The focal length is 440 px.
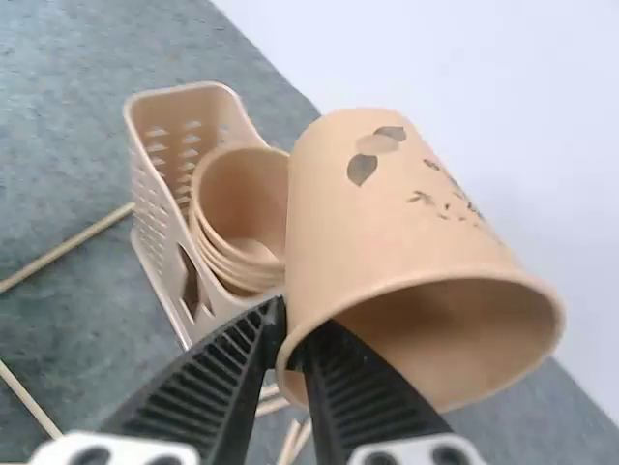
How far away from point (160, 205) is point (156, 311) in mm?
135

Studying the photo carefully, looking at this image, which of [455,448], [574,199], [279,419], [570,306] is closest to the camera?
[455,448]

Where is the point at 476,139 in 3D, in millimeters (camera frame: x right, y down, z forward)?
(169, -87, 435)

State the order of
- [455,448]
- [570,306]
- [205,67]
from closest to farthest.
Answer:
[455,448] < [570,306] < [205,67]

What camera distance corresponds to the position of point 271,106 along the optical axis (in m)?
0.549

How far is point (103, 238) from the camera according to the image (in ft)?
1.318

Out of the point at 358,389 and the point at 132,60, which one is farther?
the point at 132,60

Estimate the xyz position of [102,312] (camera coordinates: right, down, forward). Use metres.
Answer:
(-0.169, 0.070, 0.368)

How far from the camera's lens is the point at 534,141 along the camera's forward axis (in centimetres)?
40.0

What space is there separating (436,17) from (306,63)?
18.1 centimetres

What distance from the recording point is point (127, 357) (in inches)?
13.99

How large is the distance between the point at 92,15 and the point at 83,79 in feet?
0.340

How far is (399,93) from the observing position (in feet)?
1.532

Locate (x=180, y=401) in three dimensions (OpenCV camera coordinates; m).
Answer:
(-0.025, 0.035, 0.088)

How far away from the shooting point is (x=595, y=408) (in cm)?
47.5

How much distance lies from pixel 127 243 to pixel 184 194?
8.8cm

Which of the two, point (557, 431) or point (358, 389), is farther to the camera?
point (557, 431)

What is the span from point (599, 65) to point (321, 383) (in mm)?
366

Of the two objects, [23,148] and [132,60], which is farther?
[132,60]

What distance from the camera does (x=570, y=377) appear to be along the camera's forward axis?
481 millimetres

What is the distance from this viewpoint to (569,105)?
366mm

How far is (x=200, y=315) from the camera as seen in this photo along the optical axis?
0.315 m

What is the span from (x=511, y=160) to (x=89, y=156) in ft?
1.353
